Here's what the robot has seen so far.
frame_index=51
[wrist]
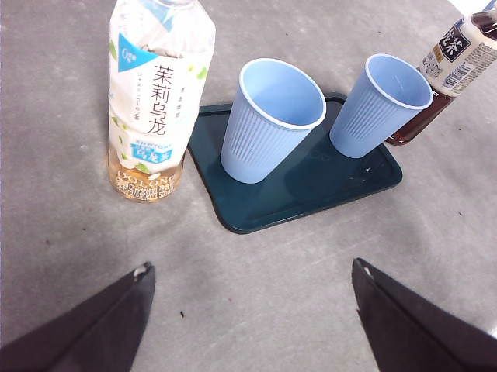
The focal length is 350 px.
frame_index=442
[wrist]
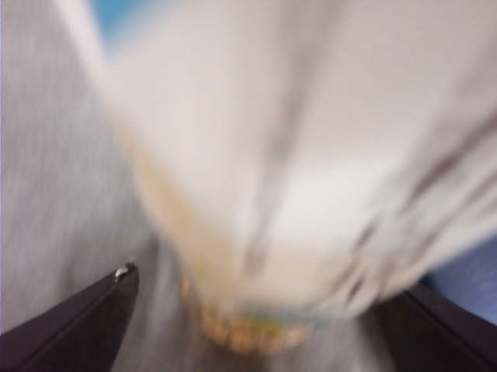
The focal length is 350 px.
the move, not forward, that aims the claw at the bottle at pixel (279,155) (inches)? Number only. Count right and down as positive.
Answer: [0.1, -2.3]
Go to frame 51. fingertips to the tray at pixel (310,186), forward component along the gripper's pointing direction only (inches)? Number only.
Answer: 10.7
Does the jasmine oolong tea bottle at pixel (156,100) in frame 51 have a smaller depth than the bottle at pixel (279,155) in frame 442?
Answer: no
